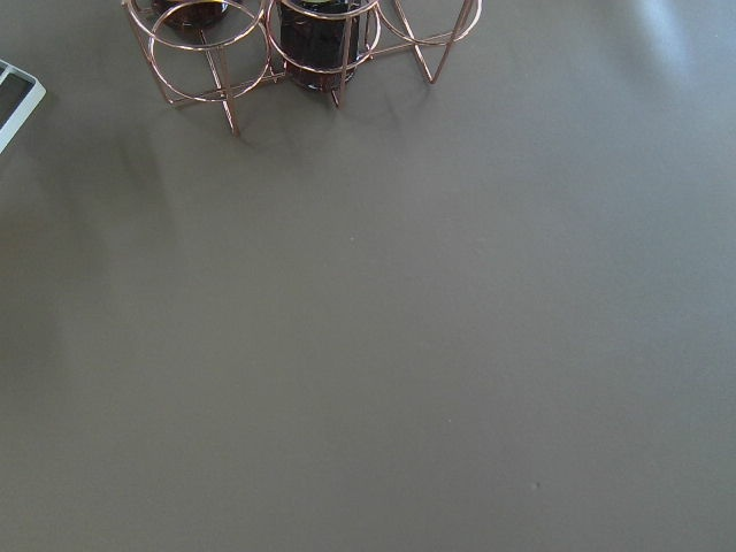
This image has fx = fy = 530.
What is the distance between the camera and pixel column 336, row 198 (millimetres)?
approx. 436 mm

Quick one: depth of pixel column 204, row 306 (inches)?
approx. 15.9 in

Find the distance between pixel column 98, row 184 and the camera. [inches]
approx. 16.3 in

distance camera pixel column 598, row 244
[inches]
approx. 18.0 in

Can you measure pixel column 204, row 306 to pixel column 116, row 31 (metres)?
approx. 0.246 m

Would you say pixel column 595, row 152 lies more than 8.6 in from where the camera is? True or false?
true

